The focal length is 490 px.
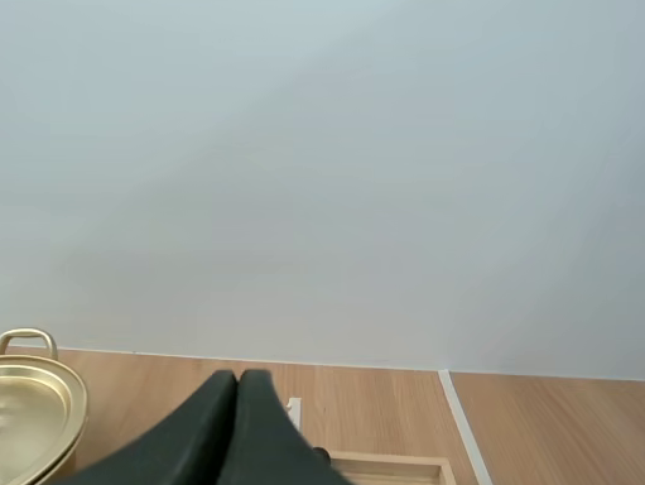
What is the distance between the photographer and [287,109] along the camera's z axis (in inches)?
17.53

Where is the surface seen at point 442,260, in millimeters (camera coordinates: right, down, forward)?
(122, 19, 506)

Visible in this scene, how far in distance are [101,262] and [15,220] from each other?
0.094 metres

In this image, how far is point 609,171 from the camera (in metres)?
0.473

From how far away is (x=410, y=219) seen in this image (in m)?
0.488

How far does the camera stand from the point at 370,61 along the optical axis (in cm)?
43.1

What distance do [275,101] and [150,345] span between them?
30.6 cm

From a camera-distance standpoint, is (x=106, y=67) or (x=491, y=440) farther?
(x=491, y=440)

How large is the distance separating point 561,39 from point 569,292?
0.250m

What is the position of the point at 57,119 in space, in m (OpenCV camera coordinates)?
(-0.247, -0.115, 0.444)

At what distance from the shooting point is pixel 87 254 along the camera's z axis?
1.641 feet

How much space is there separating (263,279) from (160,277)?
10.9 cm

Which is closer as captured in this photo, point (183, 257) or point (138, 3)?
point (138, 3)

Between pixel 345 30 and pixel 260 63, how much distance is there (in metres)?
0.077

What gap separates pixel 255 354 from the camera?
1.801 feet

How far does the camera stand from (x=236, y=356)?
0.550 meters

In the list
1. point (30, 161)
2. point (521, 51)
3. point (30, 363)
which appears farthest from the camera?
point (30, 161)

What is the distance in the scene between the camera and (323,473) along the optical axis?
0.218 feet

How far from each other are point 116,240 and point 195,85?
18.0 centimetres

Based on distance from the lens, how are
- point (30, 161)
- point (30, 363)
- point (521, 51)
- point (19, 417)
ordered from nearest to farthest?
point (19, 417)
point (30, 363)
point (521, 51)
point (30, 161)

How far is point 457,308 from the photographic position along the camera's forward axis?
0.528m

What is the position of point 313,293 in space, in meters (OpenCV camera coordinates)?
(-0.010, 0.055, 0.519)

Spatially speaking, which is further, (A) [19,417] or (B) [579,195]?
(B) [579,195]
